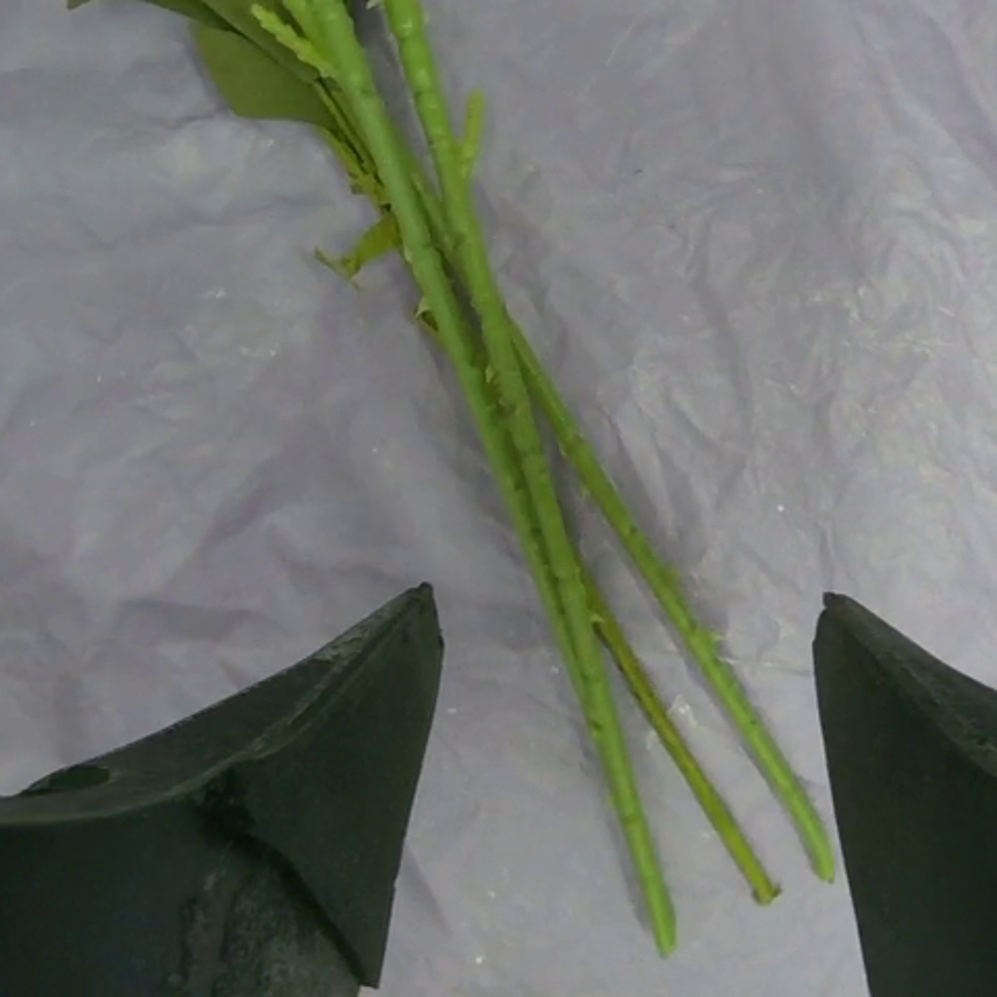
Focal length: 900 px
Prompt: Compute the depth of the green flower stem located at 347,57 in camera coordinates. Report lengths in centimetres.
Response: It's about 15.3 centimetres away.

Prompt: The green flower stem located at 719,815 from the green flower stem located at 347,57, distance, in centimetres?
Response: Around 17.4 centimetres, point to point.

